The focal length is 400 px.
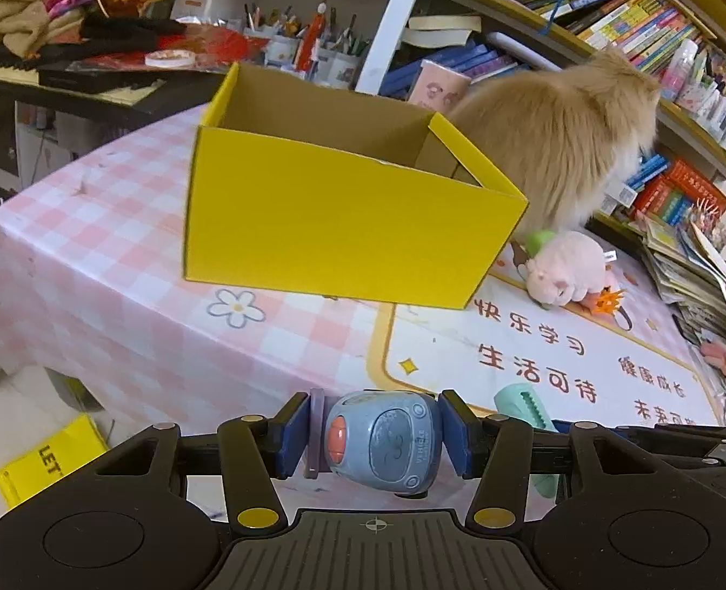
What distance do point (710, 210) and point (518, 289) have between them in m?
0.720

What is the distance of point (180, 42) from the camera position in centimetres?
59.7

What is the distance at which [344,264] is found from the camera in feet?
0.966

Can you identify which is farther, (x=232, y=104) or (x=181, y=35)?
(x=181, y=35)

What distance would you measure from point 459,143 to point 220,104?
0.233 metres

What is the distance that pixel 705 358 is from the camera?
497mm

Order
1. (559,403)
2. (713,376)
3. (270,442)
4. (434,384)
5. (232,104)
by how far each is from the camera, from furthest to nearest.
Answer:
(713,376) > (232,104) > (559,403) > (434,384) > (270,442)

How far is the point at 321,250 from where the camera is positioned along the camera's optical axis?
0.281 metres

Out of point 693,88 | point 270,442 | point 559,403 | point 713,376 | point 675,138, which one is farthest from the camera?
point 675,138

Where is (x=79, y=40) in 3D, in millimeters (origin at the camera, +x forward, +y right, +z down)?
(507, -545, -484)

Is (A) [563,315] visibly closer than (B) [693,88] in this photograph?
Yes

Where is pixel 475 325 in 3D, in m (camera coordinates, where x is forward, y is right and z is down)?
(0.349, 0.100, 0.027)

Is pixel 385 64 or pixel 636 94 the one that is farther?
pixel 385 64

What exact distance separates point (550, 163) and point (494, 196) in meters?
0.279

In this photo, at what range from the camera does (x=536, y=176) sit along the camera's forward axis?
1.596 feet

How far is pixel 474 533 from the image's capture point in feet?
0.185

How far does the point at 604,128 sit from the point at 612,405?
0.381 m

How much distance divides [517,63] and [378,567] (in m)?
0.843

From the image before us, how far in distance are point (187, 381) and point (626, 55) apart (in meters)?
0.907

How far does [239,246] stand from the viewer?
0.264m

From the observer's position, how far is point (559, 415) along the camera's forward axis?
11.61 inches

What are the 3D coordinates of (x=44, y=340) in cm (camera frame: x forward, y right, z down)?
(30.4, -31.4, 4.3)

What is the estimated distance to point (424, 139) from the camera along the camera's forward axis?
17.80 inches
